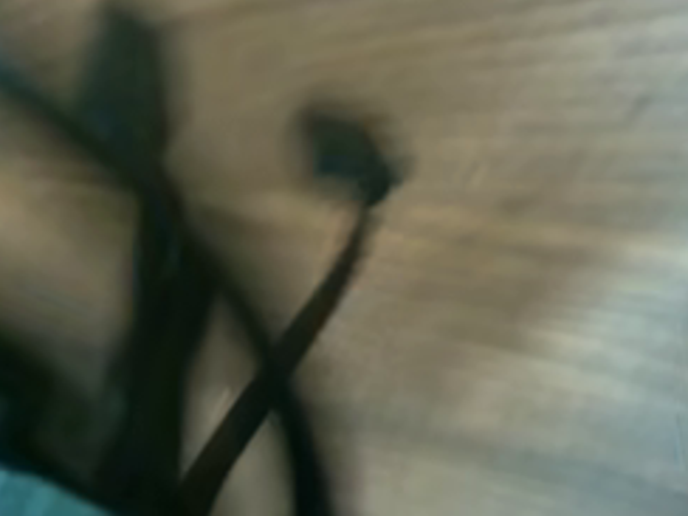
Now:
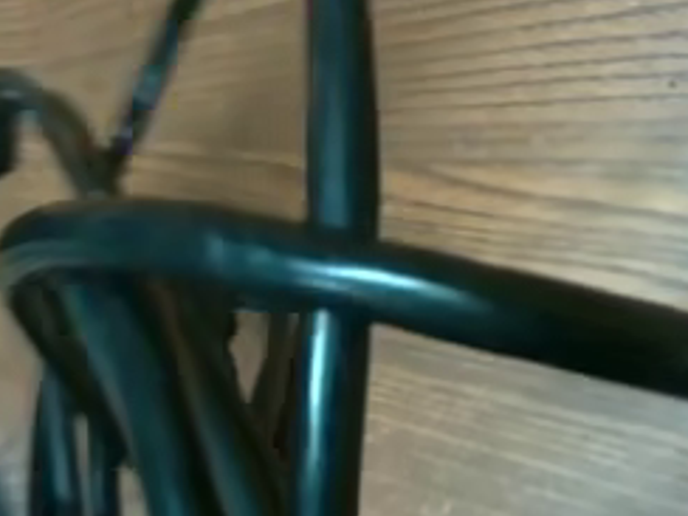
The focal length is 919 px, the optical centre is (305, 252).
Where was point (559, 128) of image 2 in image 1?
[510, 160]
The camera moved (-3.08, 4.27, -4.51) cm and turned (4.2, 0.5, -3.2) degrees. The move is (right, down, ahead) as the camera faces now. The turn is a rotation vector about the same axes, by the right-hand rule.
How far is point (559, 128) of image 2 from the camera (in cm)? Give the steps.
Same point in image 1: (510, 160)
Lens distortion: small
Without the rotation = (510, 160) rotated by (-4.2, -0.5, 3.2) degrees = (504, 239)
Shift in y = 239 - 128 = 111 px
Pixels from centre = 239 - 252 = -13 px
Depth = (focal length * move down - pixels from centre * move ahead) / shift = (919 * 4.27 - (-13) * (-4.51)) / 111 = (3924.13 - 58.63) / 111 = 3865.5 / 111 = 34.8 cm
